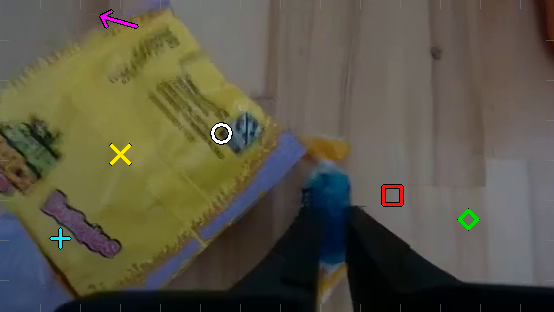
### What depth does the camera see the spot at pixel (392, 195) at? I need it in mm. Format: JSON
{"answer_mm": 125}

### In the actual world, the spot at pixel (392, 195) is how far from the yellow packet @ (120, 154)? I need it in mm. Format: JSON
{"answer_mm": 96}

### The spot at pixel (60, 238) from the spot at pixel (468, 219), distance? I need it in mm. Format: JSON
{"answer_mm": 144}

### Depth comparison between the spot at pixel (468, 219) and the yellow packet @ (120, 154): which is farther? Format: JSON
{"answer": "spot at pixel (468, 219)"}

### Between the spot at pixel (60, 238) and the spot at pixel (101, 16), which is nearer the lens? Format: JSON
{"answer": "spot at pixel (60, 238)"}

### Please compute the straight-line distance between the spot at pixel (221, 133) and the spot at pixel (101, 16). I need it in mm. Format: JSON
{"answer_mm": 60}

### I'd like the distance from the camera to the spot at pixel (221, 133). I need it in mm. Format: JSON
{"answer_mm": 102}

